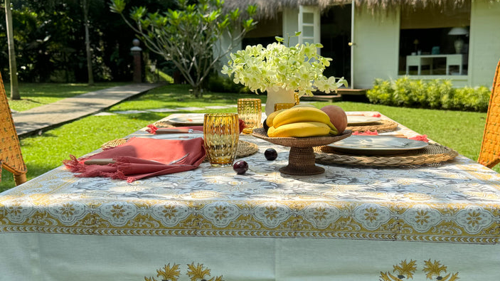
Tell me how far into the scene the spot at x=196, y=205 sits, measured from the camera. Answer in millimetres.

around 1465 mm

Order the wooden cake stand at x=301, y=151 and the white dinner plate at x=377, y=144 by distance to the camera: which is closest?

the wooden cake stand

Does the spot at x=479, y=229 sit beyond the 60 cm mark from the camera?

yes

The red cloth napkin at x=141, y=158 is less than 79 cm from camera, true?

no

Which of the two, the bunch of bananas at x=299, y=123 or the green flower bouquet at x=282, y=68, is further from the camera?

the green flower bouquet

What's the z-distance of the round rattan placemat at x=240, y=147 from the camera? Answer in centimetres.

around 205.2 cm

